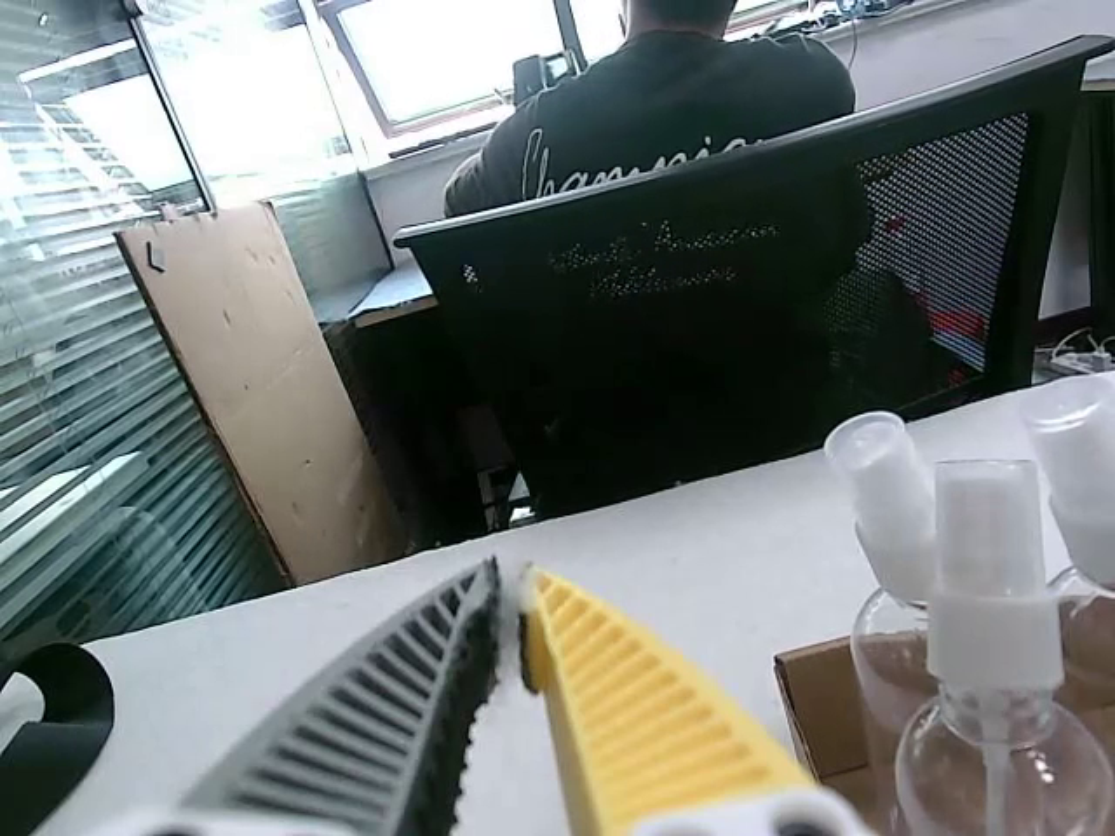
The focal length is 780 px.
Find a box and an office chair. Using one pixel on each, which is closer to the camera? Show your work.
Box: pixel (835, 695), depth ≈ 25.8 cm
Office chair: pixel (732, 281), depth ≈ 56.3 cm
Comparison: 25.8 < 56.3
Closer to the camera: box
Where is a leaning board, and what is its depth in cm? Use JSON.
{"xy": [246, 385], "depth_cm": 109.8}
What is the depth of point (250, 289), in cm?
117.6
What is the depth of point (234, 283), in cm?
114.2
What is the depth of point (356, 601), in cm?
48.7
